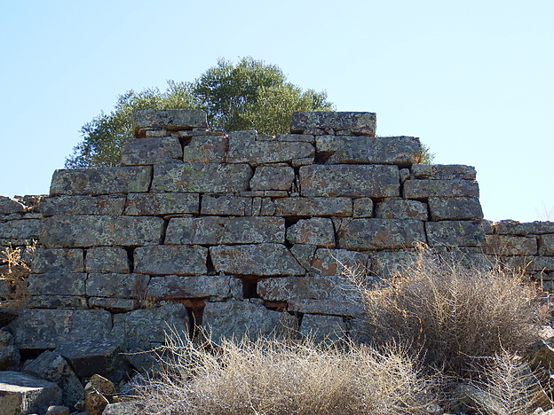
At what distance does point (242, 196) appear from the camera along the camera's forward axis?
6.43 m

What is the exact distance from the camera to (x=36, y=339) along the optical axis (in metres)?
5.79

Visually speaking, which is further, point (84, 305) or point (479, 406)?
point (84, 305)

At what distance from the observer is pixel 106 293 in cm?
608

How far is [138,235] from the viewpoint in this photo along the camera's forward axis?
20.7 ft

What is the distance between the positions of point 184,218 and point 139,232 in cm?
52

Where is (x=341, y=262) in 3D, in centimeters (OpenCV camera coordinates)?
(71, 61, 605)

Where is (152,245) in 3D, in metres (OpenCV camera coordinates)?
(-1.41, 0.43, 6.27)

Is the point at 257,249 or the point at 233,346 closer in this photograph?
the point at 233,346

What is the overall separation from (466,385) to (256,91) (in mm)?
12477

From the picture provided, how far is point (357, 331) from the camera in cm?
559

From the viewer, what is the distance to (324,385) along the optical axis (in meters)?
3.69

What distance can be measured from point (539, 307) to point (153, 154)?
4568 mm

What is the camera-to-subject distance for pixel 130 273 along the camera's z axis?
6.18m

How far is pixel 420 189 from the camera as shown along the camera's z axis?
6481mm

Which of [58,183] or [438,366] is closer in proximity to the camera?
[438,366]

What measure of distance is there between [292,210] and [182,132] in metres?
1.70

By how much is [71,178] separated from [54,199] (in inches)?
12.5

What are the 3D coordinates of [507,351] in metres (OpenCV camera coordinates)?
(2.01, 1.26, 4.73)

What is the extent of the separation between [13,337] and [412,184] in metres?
4.69

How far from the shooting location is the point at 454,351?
4.77 m
